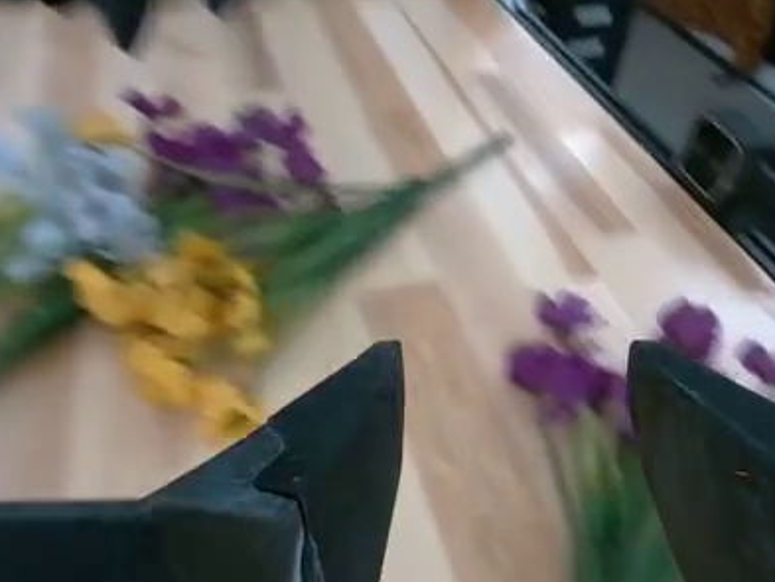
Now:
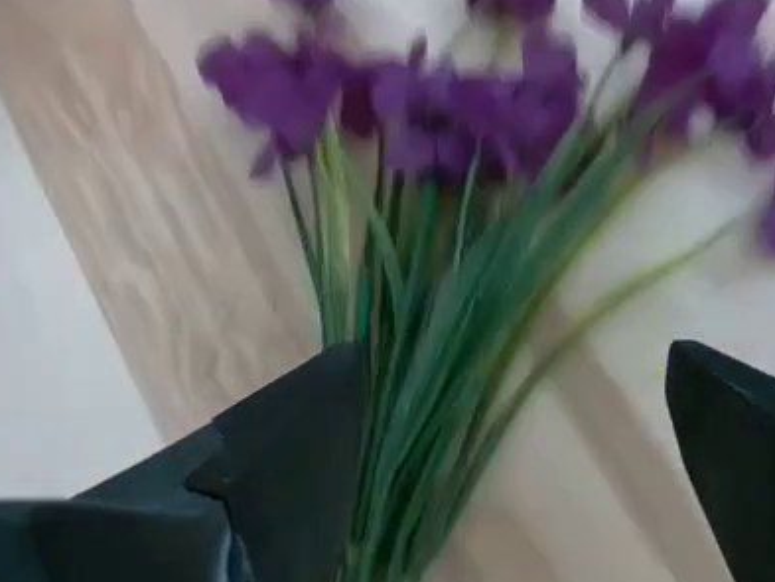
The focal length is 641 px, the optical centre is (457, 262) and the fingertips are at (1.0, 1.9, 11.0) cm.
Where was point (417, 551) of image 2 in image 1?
out of view
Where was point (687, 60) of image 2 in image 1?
out of view
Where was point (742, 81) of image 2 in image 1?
out of view
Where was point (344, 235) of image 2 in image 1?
[585, 471]
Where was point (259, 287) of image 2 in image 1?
[522, 493]
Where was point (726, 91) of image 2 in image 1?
out of view
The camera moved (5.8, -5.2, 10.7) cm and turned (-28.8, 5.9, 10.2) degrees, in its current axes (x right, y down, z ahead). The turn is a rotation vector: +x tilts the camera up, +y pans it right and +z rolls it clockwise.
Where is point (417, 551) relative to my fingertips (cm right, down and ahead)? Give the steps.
In image 1: out of view, so can't triangulate
Depth ≈ 14.4 cm
Right of the camera = (x − centre x) × depth / focal length = (417 − 457) × 14.4 / 641 = -0.9 cm
Down from the camera = (y − centre y) × depth / focal length = (551 − 262) × 14.4 / 641 = 6.5 cm
From the fingertips = (right, down, depth) − fingertips = (-0.9, 6.5, 14.4) − (1.0, 1.9, 11.0) = (-1.9, 4.6, 3.4) cm
Would the fingertips close on that exact spot? no
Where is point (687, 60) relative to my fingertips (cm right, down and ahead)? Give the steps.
In image 1: out of view, so can't triangulate
Depth ≈ 17.3 cm
Right of the camera = (x − centre x) × depth / focal length = (687 − 457) × 17.3 / 641 = 6.2 cm
Down from the camera = (y − centre y) × depth / focal length = (60 − 262) × 17.3 / 641 = -5.5 cm
From the fingertips = (right, down, depth) − fingertips = (6.2, -5.5, 17.3) − (1.0, 1.9, 11.0) = (5.2, -7.4, 6.3) cm
Would the fingertips close on that exact spot? no
